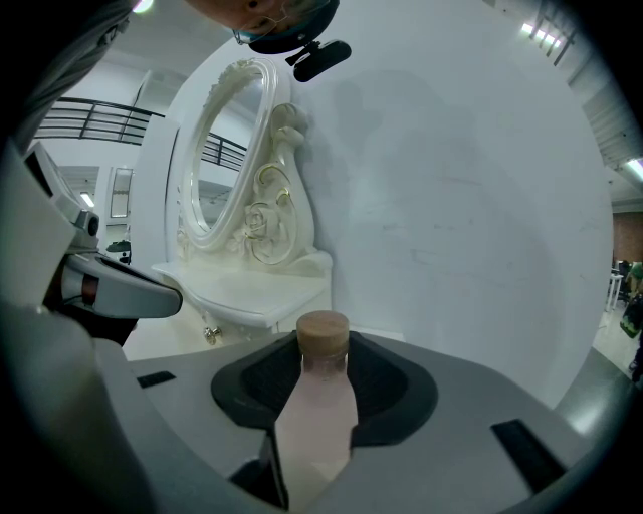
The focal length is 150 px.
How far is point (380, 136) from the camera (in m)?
0.194
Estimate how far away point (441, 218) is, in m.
0.173
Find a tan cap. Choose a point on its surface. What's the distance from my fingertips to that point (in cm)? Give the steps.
Where the fingertips would meet: at (313, 328), depth ~ 10.7 cm
Tan cap: at (323, 330), depth ~ 8.5 cm
Forward = object depth - fingertip depth = 8.5 - 10.7 = -2.2 cm
Right of the fingertips ~ 0.7 cm
Down from the fingertips ~ -0.9 cm
Straight-line distance = sqrt(forward**2 + right**2 + down**2) = sqrt((-2.2)**2 + 0.7**2 + (-0.9)**2) = 2.5 cm
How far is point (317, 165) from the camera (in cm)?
24.4
